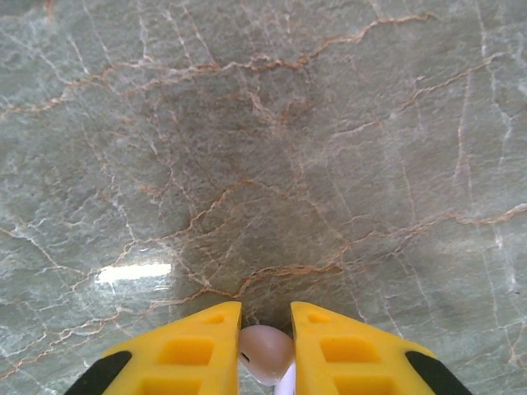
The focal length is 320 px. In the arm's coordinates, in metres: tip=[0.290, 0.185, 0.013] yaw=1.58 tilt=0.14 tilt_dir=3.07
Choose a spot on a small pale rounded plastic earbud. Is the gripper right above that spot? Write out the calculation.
Small pale rounded plastic earbud: at (265, 355)
Where the gripper would land: (268, 315)
Error right in the image ≈ -0.001 m
Error up in the image ≈ -0.006 m
Image right, in the arm's axes = (cos(yaw), sin(yaw)) = (cos(1.58), sin(1.58)) = (-0.009, 1.000)
Image up, in the arm's axes = (-sin(yaw), cos(yaw)) = (-1.000, -0.009)
Move = error right × image right + error up × image up = -0.001 × (-0.009, 1.000) + (-0.006) × (-1.000, -0.009) = (0.006, -0.001) m
New position = tip + move = (0.290, 0.185) + (0.006, -0.001) = (0.296, 0.184) m
Distance to move = √(0.006² + (-0.001)²) = 0.006 m
Lined up (within 0.02 m)? 0.006 < 0.02, so yes
